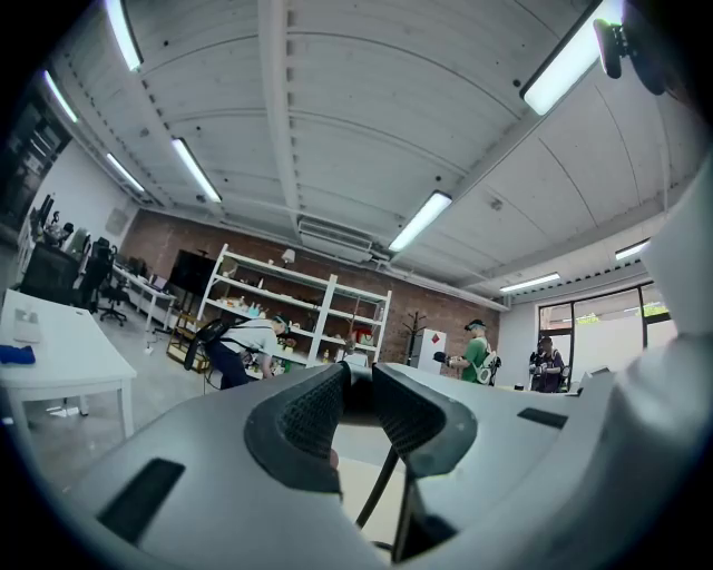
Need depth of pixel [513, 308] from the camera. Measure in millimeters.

roughly 3707 mm

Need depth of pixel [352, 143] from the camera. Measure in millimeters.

roughly 1371 mm

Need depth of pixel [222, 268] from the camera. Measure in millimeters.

roughly 2539 mm

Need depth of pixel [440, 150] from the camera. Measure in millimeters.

roughly 1218 mm

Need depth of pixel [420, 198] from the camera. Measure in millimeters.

roughly 1863 mm

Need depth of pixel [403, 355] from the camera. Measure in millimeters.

roughly 3296 mm

